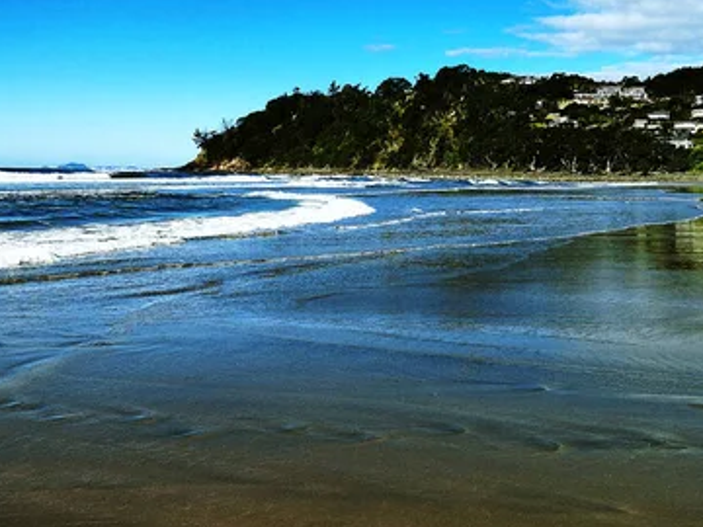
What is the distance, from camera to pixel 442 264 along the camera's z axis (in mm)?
12869

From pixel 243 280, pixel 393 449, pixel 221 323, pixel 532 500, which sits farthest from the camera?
pixel 243 280

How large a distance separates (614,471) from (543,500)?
0.52m

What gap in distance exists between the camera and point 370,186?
237 ft

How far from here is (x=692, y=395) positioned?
5.02m

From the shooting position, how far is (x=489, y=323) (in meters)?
7.85

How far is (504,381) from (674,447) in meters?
1.68

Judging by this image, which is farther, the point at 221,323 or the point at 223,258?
the point at 223,258

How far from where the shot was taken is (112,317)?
836 centimetres

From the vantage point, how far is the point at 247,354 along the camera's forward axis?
6.66m

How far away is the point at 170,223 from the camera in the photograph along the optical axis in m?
21.6

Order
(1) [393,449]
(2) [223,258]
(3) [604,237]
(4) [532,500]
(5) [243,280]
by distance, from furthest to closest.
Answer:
(3) [604,237] > (2) [223,258] > (5) [243,280] > (1) [393,449] > (4) [532,500]

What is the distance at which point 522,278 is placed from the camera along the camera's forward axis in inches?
435

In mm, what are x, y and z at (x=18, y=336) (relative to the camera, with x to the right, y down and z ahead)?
(-3088, 671, 7455)

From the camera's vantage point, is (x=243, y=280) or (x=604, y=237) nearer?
(x=243, y=280)

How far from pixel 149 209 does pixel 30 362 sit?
23457mm

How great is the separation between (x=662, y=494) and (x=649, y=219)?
72.7ft

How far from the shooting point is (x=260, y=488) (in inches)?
147

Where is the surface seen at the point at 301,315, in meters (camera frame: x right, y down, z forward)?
(-0.53, 0.56, 8.45)

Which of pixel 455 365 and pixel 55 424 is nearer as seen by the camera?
pixel 55 424

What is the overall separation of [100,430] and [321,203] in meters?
28.9

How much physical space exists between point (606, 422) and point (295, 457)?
1.85 metres

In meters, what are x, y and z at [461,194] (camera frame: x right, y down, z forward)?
(7.56, -4.73, 51.36)
